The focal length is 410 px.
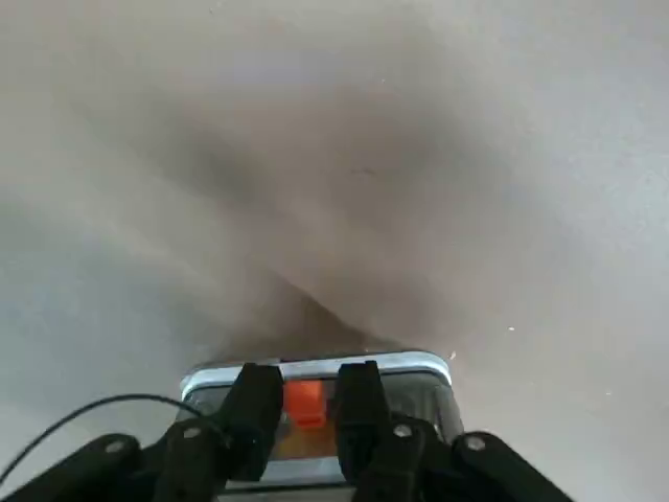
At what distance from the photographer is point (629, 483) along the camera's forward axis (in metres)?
0.249

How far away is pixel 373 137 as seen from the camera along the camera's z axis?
0.135 meters

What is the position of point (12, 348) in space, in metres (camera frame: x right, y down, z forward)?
(-0.153, 0.044, 0.188)

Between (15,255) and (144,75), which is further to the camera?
(15,255)

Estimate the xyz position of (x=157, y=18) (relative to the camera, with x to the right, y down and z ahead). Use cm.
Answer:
(-5.2, -6.9, 11.6)

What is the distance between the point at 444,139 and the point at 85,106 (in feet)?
0.386

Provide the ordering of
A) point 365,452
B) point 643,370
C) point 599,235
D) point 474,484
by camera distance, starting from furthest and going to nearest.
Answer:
point 643,370
point 599,235
point 365,452
point 474,484

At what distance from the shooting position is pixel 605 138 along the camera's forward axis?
134 millimetres

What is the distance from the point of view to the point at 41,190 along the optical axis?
0.477 feet

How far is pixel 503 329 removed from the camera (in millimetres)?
181

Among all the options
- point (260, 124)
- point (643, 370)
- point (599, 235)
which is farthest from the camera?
point (643, 370)

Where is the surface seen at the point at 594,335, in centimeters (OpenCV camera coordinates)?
(11.7, 3.6, 18.2)

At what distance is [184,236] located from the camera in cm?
15.6

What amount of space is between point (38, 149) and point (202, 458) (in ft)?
0.390

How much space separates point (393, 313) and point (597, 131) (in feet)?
0.329

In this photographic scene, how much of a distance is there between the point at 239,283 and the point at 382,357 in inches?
2.87

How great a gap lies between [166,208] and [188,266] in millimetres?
26

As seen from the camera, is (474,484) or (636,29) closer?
(474,484)

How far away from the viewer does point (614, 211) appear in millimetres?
149

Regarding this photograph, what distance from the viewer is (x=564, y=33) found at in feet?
0.386

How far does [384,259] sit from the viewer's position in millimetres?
161

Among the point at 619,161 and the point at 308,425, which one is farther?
the point at 308,425

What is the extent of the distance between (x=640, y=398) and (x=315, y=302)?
0.580 feet
